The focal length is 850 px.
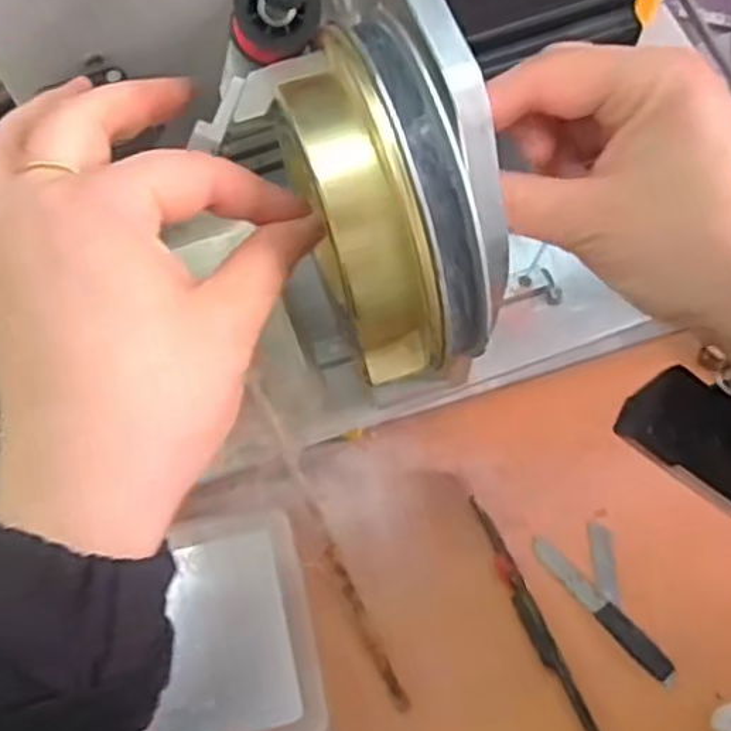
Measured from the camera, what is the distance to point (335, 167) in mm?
251

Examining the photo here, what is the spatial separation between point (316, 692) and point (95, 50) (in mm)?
298

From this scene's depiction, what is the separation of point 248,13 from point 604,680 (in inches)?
12.08

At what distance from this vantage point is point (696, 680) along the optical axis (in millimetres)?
379

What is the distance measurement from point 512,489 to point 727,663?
0.387 feet

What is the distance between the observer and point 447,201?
0.245 metres

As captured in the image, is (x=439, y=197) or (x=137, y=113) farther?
(x=137, y=113)

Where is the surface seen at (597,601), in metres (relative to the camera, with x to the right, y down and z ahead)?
(0.104, 0.106, 0.389)

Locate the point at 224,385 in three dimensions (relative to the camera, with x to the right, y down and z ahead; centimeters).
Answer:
(-4.0, 0.5, 23.8)

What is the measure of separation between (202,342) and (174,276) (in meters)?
0.020

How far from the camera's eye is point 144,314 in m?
0.220

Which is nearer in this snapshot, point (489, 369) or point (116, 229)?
point (116, 229)

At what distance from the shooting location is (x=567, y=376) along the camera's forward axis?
1.414 feet

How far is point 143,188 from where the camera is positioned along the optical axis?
230mm

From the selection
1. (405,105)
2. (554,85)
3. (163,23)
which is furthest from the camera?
(163,23)

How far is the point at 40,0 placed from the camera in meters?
0.332

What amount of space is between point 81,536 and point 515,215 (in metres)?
0.163

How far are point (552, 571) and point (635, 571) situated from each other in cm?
3.8

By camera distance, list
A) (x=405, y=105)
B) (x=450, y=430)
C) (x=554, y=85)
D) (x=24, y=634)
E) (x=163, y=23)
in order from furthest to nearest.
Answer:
(x=450, y=430) > (x=163, y=23) > (x=554, y=85) > (x=405, y=105) > (x=24, y=634)

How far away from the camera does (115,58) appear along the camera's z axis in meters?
0.373

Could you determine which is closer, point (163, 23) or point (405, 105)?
point (405, 105)

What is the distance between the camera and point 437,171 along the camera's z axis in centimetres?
24.3

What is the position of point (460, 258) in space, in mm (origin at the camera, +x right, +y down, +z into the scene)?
(28, -32, 253)
